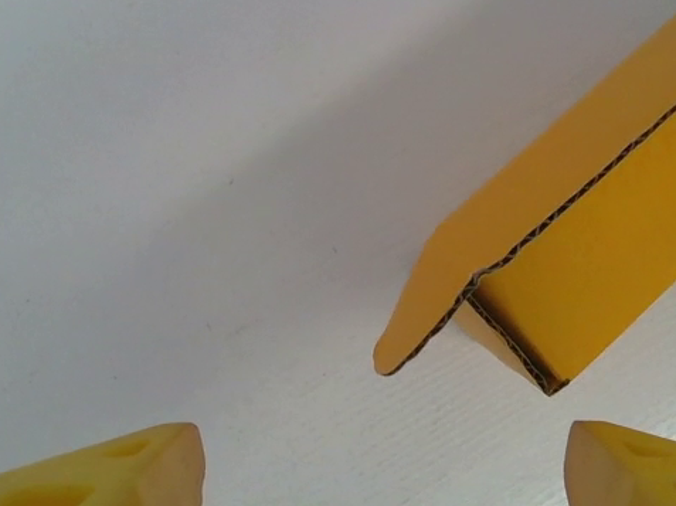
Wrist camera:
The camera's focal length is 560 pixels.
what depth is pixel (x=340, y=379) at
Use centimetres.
about 23.3 centimetres

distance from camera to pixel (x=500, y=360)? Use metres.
about 0.224 metres

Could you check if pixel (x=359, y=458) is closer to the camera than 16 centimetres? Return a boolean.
false

